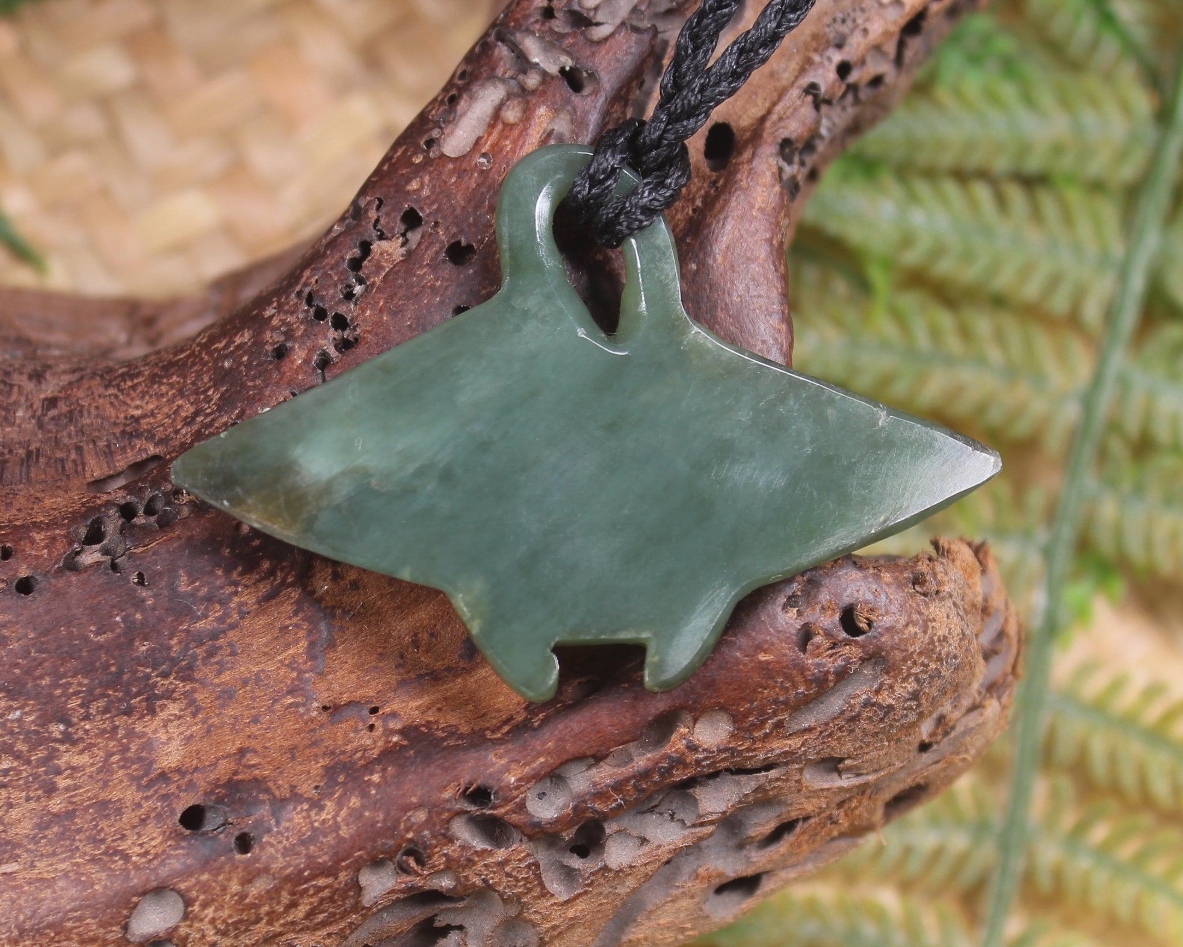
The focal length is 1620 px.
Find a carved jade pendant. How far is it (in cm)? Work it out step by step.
Position in the image: (581, 459)
Edge pixels: (179, 459), (995, 471)
Size in pixels = √((995 - 179)² + (471 - 459)²) = 816 px
True size ≈ 5.3 cm
Depth = focal length · true size / size in pixels = 1620 · 5.3 / 816 = 10.5 cm
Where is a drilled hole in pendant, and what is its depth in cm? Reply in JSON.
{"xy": [591, 270], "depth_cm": 11.5}
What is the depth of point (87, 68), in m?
0.17
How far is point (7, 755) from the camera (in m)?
0.11
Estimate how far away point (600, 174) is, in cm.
10.8
